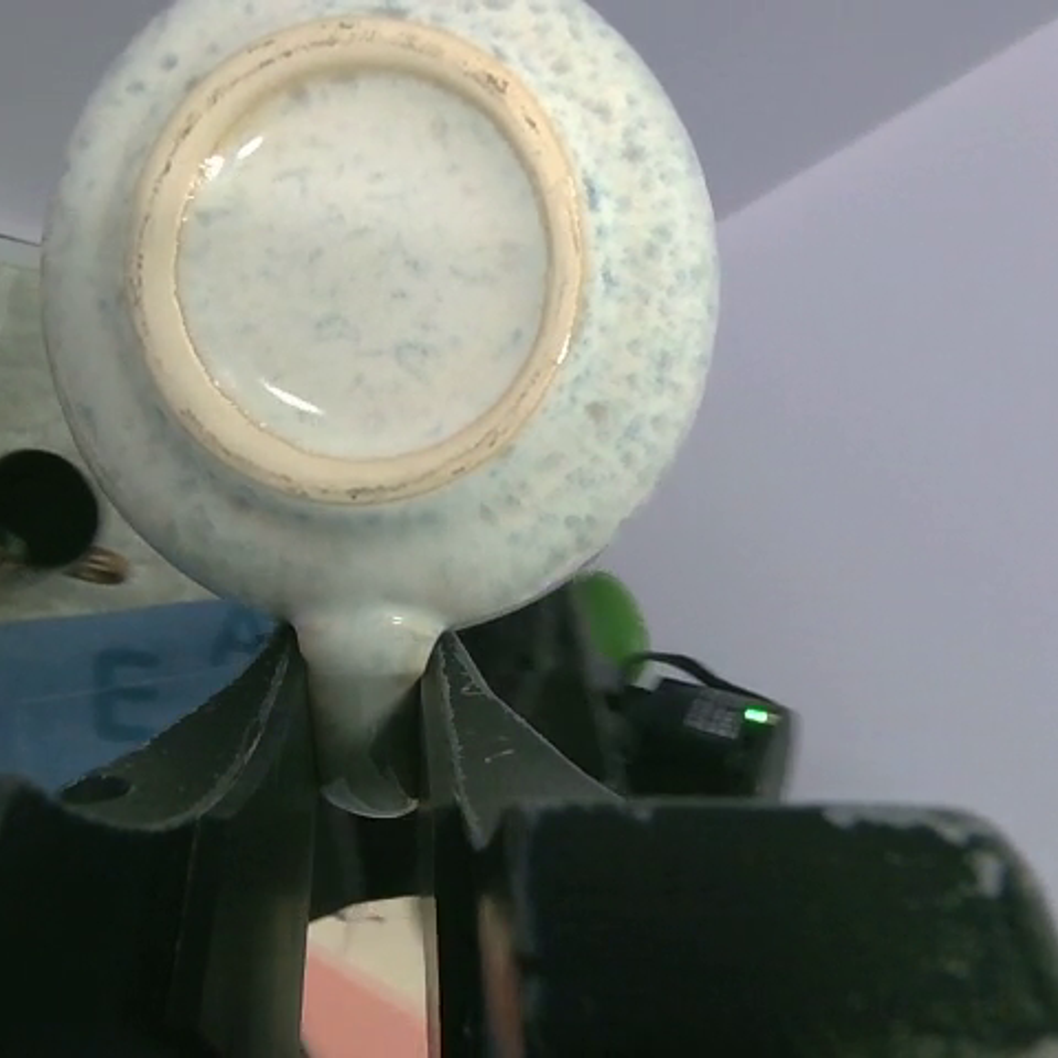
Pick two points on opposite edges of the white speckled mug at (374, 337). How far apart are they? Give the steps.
Actual size ≈ 9.1 cm
Edges: (84, 117), (617, 522)
Size in the image = √((617 − 84)² + (522 − 117)²) = 669 px
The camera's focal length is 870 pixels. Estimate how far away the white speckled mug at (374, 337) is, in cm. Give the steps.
Distance from the camera = focal length × actual size ÷ size in the image = 870 × 9.1 ÷ 669 = 11.8 cm
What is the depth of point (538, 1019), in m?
0.03
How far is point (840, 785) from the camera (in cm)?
70.2
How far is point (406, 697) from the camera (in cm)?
10.4
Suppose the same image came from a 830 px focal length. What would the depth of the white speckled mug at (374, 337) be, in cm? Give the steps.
Distance from the camera = focal length × actual size ÷ size in the image = 830 × 9.1 ÷ 669 = 11.3 cm
